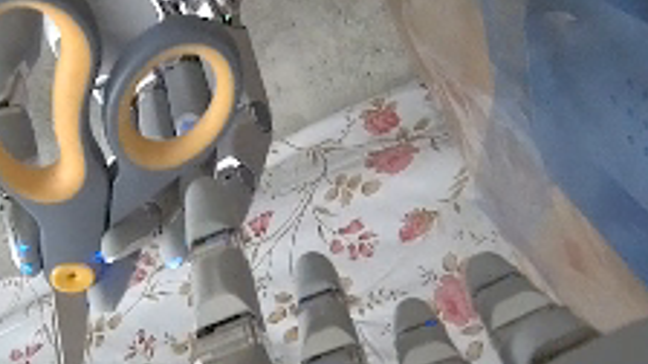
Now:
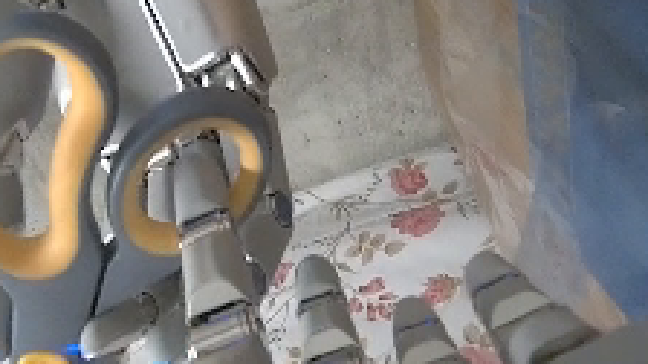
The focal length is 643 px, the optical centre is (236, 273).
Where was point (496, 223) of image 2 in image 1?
[467, 153]
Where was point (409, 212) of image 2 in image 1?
[383, 151]
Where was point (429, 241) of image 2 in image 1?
[404, 177]
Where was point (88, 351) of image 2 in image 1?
moved
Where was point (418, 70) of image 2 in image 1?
[383, 9]
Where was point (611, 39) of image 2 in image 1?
out of view
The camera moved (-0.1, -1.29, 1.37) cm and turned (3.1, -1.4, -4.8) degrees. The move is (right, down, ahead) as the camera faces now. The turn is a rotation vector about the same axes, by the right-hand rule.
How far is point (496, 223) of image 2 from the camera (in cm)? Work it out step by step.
Same point in image 1: (467, 153)
Lens distortion: small, but non-square pixels can throw off triangulation
Estimated depth ≈ 71.6 cm
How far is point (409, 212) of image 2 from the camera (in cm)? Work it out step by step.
Same point in image 1: (383, 151)
Lens distortion: small, but non-square pixels can throw off triangulation
Estimated depth ≈ 84.1 cm
